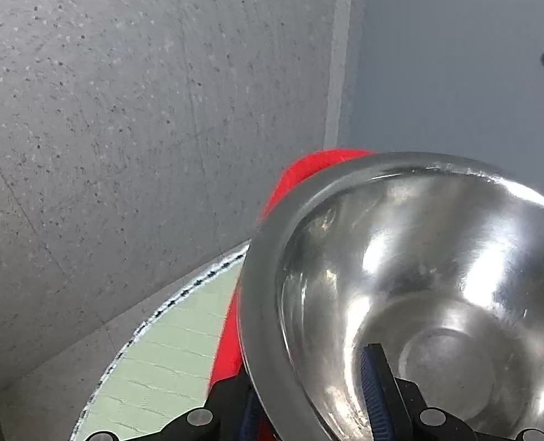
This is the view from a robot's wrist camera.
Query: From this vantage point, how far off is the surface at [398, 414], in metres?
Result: I'd estimate 0.070 m.
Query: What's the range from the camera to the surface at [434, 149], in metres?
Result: 0.978 m.
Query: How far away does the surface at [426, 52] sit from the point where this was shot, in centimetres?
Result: About 82.8 cm.
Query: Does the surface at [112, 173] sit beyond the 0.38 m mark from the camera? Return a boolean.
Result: true
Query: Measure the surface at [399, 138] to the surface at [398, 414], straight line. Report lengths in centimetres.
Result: Straight line: 114.5 cm.
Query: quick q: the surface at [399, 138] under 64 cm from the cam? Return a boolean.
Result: false
